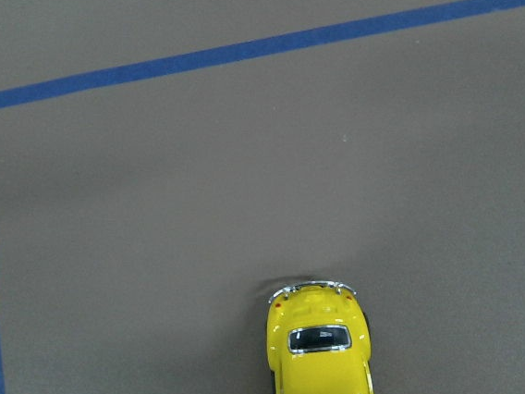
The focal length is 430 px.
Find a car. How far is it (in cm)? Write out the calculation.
Pixel: (319, 344)
Edge pixels: (269, 364), (370, 356)
Apparent size = sqrt((370 - 269)^2 + (364 - 356)^2) = 101 px
True size ≈ 4.5 cm
Depth = focal length * true size / apparent size = 430 * 4.5 / 101 = 19.2 cm
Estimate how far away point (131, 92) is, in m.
0.25
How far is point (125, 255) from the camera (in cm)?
23.2
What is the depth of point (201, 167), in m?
0.24
